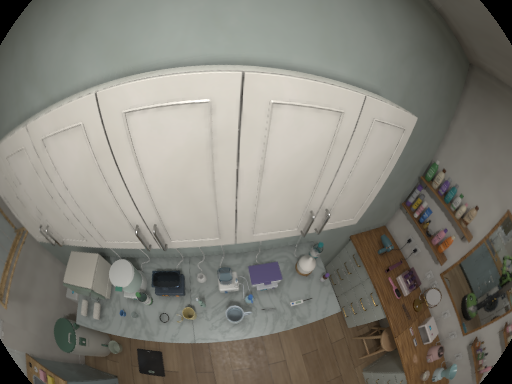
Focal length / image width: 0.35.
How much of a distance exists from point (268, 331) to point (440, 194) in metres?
1.60

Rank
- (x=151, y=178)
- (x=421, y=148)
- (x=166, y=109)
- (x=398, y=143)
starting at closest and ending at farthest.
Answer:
(x=166, y=109) → (x=151, y=178) → (x=398, y=143) → (x=421, y=148)

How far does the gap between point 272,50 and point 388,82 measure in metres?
0.54

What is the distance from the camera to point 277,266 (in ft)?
3.53

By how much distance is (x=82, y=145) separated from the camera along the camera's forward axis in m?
0.27

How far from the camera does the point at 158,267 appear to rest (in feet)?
3.38

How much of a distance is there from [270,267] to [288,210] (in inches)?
24.88

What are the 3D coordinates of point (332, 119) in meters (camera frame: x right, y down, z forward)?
(0.187, -0.177, 0.382)

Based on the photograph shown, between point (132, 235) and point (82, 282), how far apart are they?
0.73 meters

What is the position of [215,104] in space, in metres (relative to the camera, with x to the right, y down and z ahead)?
(-0.079, -0.171, 0.313)

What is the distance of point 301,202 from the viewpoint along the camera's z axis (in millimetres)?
582

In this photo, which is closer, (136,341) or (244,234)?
(244,234)

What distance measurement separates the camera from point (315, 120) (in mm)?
378

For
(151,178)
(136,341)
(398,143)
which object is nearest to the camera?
(151,178)

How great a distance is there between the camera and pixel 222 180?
0.45m

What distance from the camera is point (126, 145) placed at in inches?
12.50

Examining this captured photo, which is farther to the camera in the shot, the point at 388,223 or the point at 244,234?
the point at 388,223

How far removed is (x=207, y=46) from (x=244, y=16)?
141 millimetres

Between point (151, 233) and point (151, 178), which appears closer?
point (151, 178)

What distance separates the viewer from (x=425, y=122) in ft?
2.27

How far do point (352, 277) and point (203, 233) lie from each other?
1.59 m

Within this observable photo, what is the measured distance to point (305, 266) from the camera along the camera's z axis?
104.2cm

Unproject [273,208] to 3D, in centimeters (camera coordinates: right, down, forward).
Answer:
(5.7, 5.3, 57.3)
